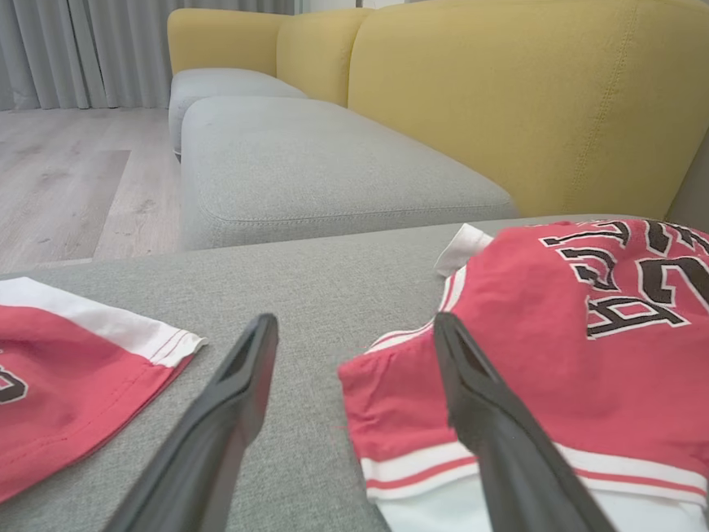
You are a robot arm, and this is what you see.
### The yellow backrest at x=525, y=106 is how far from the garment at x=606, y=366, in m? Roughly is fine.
0.67

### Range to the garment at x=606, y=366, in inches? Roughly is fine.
8

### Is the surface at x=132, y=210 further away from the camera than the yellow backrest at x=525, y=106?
yes

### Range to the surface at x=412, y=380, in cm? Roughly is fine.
19

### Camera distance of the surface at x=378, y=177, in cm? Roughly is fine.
66

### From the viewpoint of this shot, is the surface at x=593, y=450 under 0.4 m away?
yes

